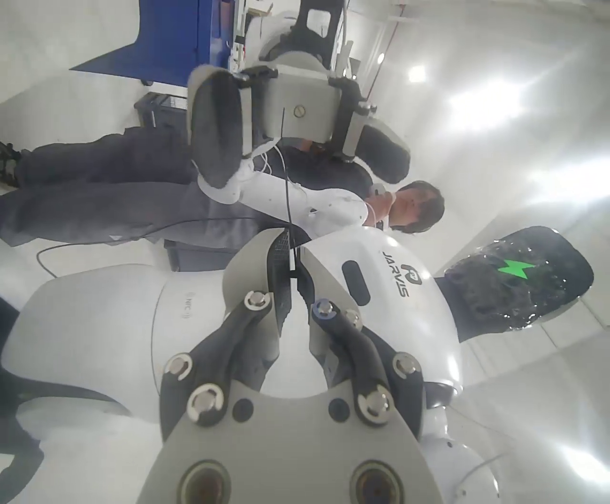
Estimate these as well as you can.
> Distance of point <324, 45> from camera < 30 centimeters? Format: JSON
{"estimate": true}
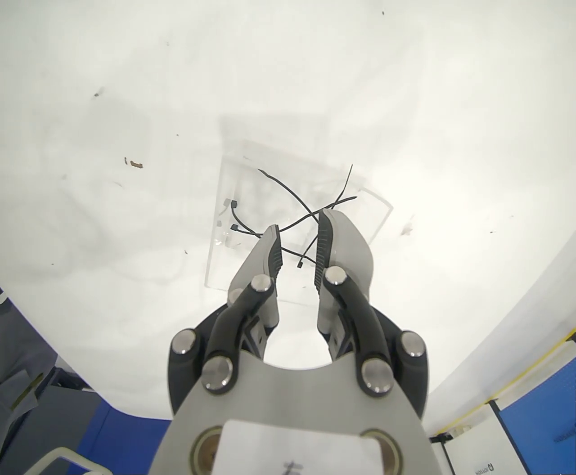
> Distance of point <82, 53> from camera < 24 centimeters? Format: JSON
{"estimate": true}
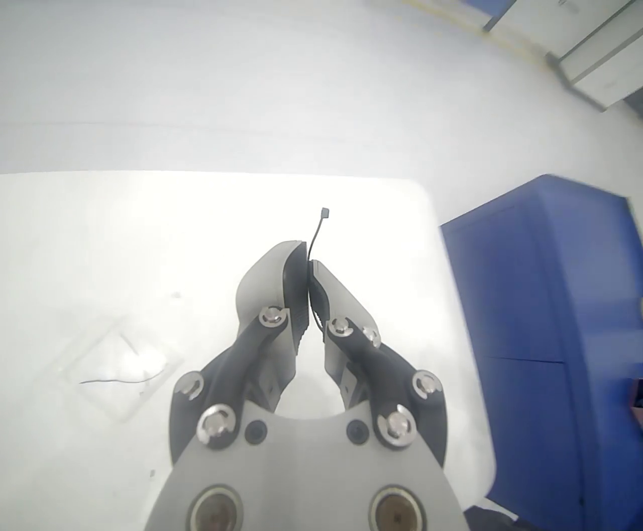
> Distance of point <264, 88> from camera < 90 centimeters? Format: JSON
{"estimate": false}
